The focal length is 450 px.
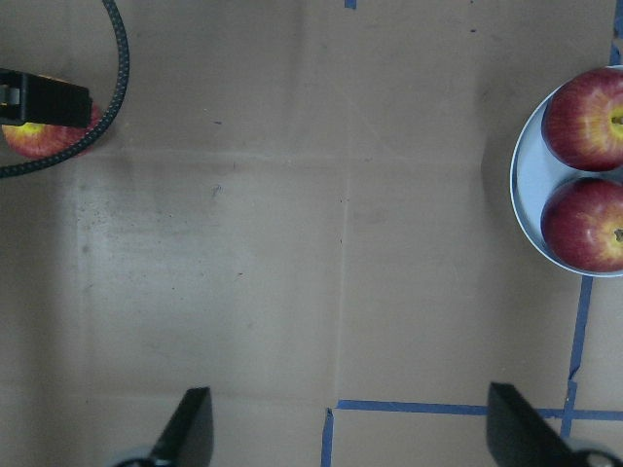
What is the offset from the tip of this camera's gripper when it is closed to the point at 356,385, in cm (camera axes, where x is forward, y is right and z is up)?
(28.3, 2.8, -9.3)

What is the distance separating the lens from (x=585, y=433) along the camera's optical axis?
1.467 feet

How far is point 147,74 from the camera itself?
15.80 inches

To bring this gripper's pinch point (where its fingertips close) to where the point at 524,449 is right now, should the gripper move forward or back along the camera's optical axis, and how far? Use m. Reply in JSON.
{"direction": "back", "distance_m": 0.040}

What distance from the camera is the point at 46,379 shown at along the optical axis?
447 mm

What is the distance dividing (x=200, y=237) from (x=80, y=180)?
4.80 inches

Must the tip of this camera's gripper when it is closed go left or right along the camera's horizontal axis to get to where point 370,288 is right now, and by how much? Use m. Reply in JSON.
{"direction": "right", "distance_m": 0.039}

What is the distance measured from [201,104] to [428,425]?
37.8 cm

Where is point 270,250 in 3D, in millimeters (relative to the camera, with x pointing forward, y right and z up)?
(423, -45, -19)

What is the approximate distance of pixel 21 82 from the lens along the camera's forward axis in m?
0.27

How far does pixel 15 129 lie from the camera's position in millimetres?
348

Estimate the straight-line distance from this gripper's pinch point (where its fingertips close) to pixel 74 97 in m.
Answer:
0.27

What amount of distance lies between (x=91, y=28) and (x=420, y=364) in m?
0.43

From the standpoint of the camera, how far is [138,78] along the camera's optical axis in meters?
0.40

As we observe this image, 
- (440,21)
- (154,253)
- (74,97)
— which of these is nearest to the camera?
(74,97)

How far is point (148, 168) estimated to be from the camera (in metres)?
0.41

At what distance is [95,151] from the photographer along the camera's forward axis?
41.2cm

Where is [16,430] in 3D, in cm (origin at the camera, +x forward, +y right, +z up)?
(45.6, -30.8, -20.5)

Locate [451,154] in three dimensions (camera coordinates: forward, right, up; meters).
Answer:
(0.408, 0.121, 0.069)

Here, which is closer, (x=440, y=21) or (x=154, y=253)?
(x=440, y=21)

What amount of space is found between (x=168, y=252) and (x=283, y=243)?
10.9 centimetres

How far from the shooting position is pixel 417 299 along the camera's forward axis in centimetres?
42.9

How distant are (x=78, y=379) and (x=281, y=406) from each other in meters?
0.20

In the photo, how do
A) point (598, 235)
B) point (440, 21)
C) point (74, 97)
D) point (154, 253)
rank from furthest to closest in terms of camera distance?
point (154, 253)
point (440, 21)
point (598, 235)
point (74, 97)

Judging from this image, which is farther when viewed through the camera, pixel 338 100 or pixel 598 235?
pixel 338 100

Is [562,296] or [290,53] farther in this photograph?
[562,296]

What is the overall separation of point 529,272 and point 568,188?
9.0 cm
